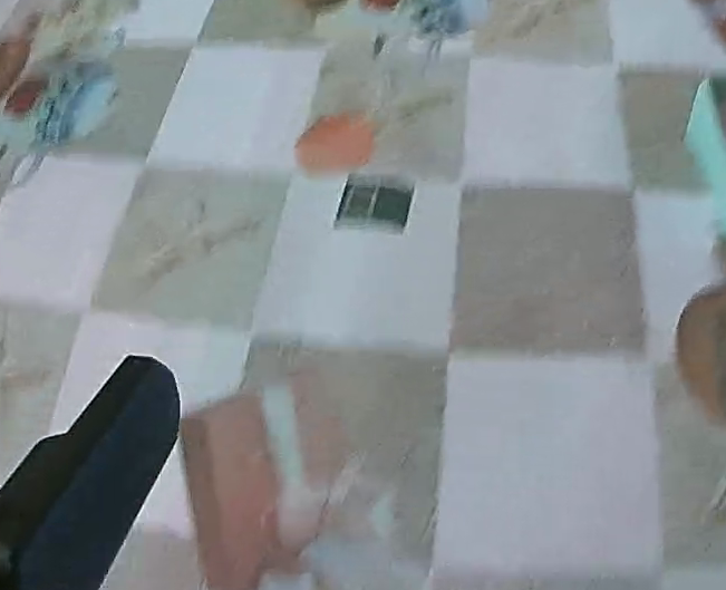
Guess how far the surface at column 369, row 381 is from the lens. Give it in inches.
about 8.1 in
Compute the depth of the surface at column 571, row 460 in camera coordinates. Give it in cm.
about 18.6 cm
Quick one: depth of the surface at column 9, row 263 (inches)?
about 9.4 in
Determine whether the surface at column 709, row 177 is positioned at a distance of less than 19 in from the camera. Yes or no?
yes
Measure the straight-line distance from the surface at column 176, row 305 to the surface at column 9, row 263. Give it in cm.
about 7.6 cm
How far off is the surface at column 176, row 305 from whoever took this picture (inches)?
about 8.8 in
